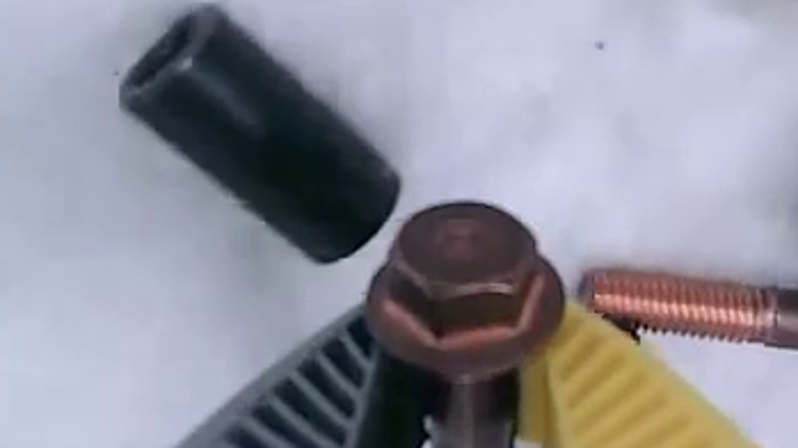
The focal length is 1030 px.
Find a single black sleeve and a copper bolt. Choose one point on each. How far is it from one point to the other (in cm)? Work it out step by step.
Single black sleeve: pixel (261, 129), depth ≈ 12.5 cm
Copper bolt: pixel (465, 280), depth ≈ 10.7 cm
Offset in the image plane ≈ 3.0 cm
Depth offset = 12.5 − 10.7 = 1.8 cm
Distance = √(offset in the image plane² + depth offset²) = √(3.0² + 1.8²) = 3.5 cm
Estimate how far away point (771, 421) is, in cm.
18.2
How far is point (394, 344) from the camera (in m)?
0.11
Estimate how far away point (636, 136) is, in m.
0.15
